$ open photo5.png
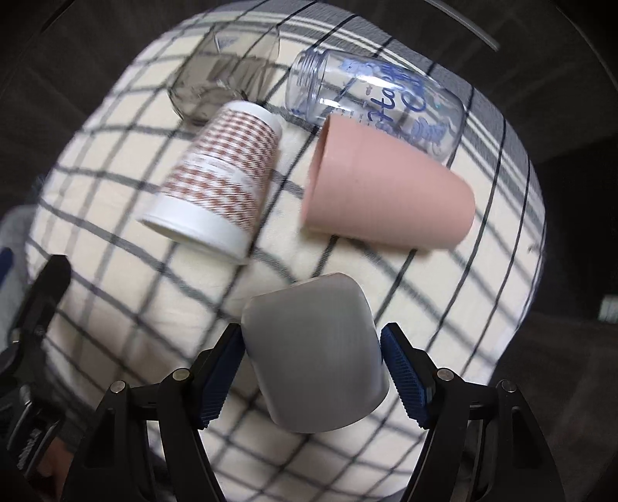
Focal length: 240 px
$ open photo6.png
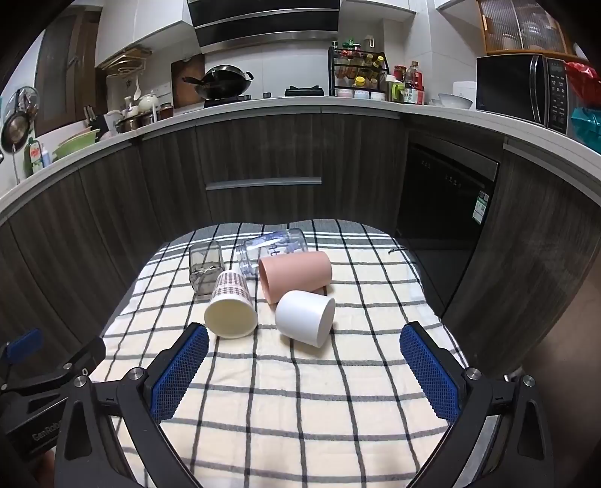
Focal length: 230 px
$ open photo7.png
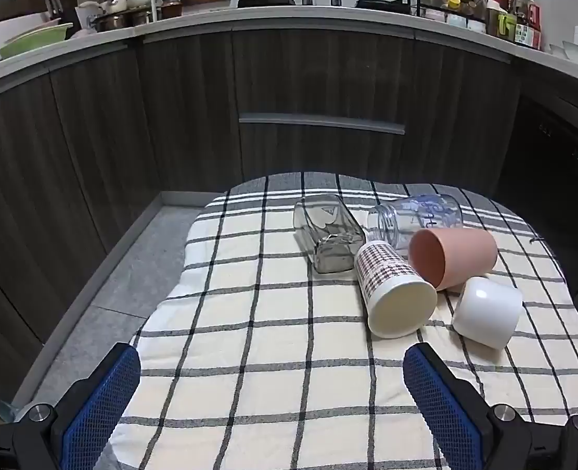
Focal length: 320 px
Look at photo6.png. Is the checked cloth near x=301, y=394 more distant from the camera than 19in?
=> No.
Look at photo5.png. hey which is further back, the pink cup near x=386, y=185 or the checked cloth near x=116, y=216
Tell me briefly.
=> Farther: the checked cloth
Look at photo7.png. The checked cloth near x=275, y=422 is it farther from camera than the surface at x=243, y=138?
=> No.
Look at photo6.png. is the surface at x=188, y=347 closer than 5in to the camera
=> Yes.
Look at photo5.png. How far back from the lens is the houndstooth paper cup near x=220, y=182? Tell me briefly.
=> Somewhere near 4.2in.
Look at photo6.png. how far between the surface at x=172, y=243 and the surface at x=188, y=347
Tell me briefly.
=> Best guess: 20.8in.
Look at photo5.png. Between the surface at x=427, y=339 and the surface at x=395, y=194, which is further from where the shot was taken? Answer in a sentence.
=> I'd go with the surface at x=427, y=339.
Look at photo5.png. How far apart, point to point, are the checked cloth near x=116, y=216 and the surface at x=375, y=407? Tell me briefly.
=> Close to 9.3in.
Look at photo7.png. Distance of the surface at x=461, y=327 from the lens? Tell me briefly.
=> Roughly 11.1in.
